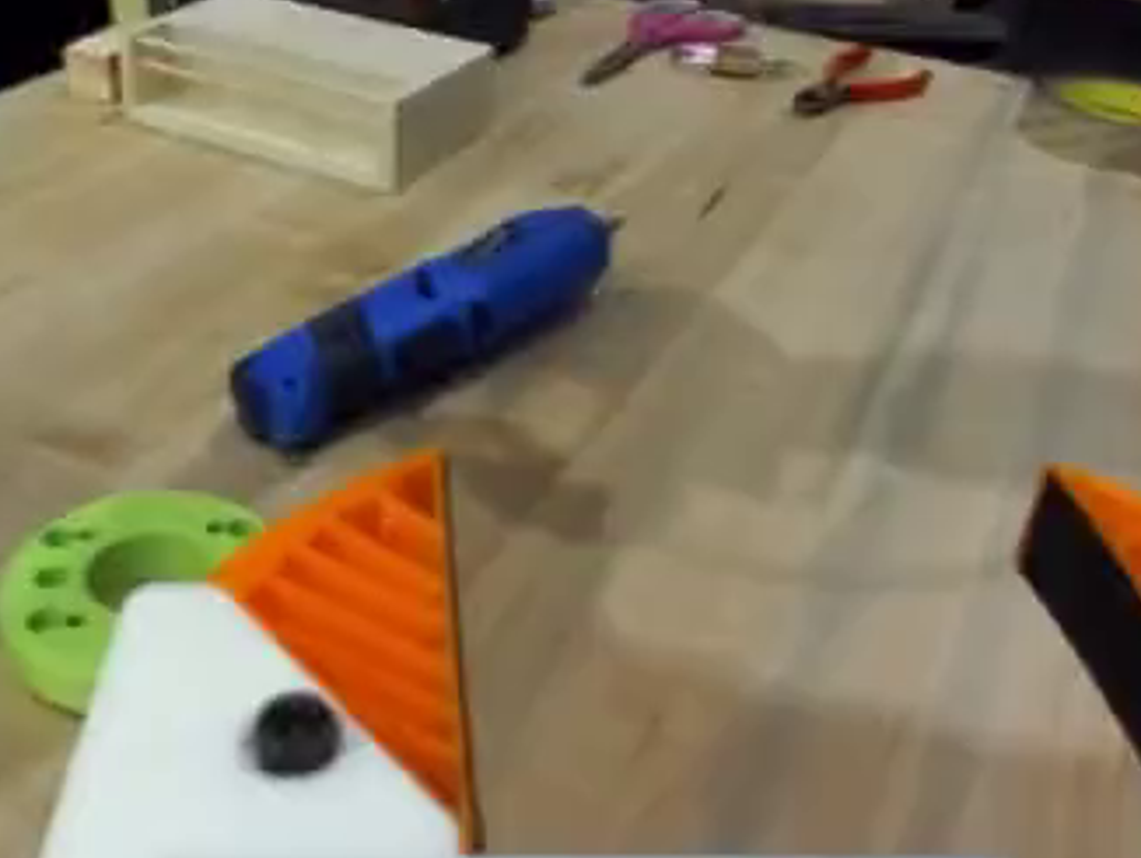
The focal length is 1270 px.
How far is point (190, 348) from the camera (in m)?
0.540
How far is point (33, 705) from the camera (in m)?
0.369
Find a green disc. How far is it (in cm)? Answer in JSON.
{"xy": [134, 537], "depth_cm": 40.4}
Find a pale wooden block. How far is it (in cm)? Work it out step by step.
Location: (313, 89)
Opposite edges: (124, 47), (482, 129)
Size in the image = sqrt((482 - 124)**2 + (129 - 47)**2) = 367 px
True size ~ 21.5 cm
Distance from the camera = focal length * true size / size in the image = 1270 * 21.5 / 367 = 74.4 cm
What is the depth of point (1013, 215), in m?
0.700
